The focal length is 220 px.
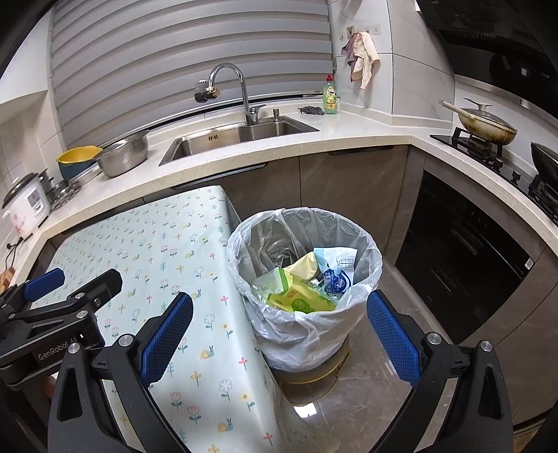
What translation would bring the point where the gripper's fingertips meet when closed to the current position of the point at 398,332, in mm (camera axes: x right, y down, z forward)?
(49, 5, -55)

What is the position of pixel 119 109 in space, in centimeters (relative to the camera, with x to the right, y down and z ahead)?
(-86.6, -67.1, 76.9)

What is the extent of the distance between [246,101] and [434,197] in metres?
0.929

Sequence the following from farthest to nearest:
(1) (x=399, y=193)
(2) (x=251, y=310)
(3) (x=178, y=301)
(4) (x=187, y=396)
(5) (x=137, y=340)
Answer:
1. (1) (x=399, y=193)
2. (2) (x=251, y=310)
3. (4) (x=187, y=396)
4. (3) (x=178, y=301)
5. (5) (x=137, y=340)

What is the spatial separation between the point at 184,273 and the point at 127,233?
10.59 inches

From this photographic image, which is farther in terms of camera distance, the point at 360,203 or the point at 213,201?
the point at 360,203

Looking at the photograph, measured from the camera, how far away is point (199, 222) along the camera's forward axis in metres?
0.451

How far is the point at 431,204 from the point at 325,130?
1.753 ft

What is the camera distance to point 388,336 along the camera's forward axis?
8.3cm

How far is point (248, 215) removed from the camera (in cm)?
73.1

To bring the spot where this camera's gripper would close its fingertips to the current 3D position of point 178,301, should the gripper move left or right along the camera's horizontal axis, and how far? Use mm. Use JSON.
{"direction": "left", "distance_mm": 52}

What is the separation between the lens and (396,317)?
8.2 centimetres

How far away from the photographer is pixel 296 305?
1.056 ft

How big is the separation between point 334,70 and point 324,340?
4.531 ft

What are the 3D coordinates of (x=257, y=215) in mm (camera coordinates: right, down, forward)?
(-42, -35, 404)

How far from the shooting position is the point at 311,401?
2.301ft

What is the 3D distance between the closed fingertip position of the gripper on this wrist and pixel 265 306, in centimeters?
15.9

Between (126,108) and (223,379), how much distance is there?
127.0 centimetres

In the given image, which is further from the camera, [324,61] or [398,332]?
[324,61]

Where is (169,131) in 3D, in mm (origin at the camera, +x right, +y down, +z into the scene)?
(-575, -534, 921)

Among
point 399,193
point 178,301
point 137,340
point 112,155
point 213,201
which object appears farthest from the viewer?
point 399,193

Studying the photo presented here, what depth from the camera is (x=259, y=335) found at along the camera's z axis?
11.63 inches

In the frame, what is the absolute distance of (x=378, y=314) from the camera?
0.096 metres

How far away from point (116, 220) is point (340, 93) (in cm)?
129.1

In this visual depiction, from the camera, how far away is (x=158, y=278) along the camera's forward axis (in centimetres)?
33.4

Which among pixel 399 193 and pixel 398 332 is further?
pixel 399 193

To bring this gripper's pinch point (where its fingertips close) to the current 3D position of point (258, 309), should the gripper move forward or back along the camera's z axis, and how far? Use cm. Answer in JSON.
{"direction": "forward", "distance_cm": 15.2}
